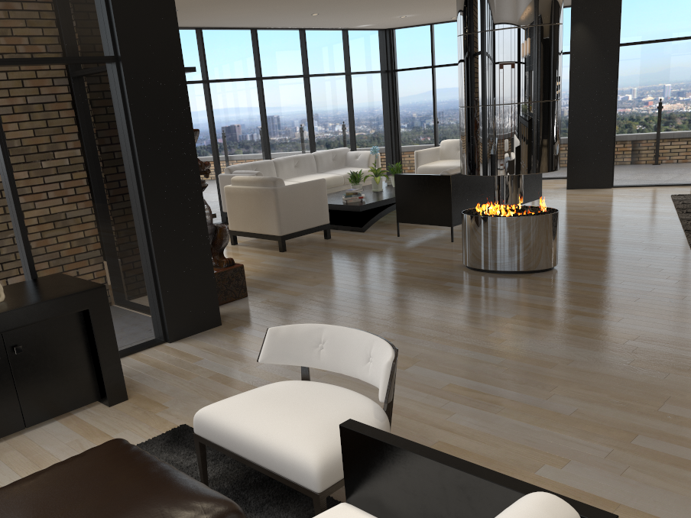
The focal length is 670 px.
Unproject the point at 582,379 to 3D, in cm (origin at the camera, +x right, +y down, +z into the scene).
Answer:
(137, 70, 388)

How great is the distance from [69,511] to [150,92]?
3.37 meters

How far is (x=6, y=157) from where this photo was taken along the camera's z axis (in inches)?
164

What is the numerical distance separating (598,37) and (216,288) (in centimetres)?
721

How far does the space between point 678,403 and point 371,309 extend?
8.30ft

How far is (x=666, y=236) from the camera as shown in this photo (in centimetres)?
716

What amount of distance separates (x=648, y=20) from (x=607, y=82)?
3.07ft

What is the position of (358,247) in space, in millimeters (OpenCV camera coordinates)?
(153, -123, 7826)

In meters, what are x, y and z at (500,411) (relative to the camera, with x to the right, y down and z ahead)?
(0.83, 0.81, 3.56)

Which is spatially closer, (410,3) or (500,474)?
(500,474)

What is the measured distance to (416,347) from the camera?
15.0 ft

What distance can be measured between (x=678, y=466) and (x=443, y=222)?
197 inches

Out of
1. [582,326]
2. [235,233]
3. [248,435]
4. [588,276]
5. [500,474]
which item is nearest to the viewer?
[500,474]

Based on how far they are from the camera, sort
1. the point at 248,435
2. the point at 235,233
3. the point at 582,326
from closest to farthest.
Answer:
the point at 248,435 → the point at 582,326 → the point at 235,233

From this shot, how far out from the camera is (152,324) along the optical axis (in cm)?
506

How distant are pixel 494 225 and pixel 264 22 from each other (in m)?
5.32

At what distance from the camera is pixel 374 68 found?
12.4 m

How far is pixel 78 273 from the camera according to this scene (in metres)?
4.61

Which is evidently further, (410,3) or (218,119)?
(218,119)

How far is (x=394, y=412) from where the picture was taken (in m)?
3.65

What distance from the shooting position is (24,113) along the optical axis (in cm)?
428

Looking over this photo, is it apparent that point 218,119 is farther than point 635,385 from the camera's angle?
Yes

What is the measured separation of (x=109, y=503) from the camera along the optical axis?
2105mm
